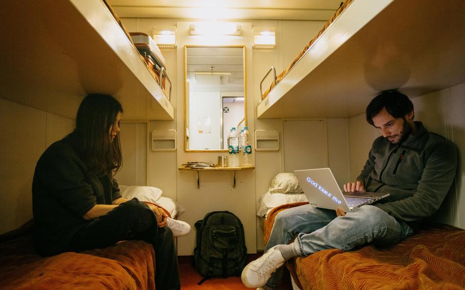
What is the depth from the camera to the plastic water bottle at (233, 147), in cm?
200.8
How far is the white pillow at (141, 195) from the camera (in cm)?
170.1
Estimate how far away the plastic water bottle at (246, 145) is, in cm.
198.9
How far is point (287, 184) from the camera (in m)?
1.819
